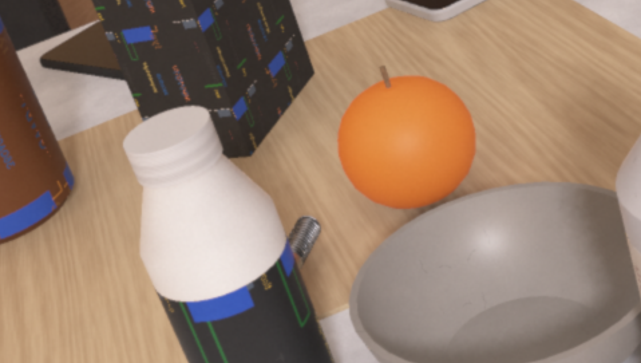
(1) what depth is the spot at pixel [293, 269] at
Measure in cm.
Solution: Around 39.4 cm.
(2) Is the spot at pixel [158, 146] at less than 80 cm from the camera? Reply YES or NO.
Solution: YES.
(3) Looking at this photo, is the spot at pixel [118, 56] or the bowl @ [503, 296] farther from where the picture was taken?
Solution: Looks like the spot at pixel [118, 56].
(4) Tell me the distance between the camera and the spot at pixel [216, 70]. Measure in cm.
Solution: The camera is 60.3 cm from the spot at pixel [216, 70].
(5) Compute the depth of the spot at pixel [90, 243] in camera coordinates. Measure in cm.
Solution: I'd estimate 59.9 cm.
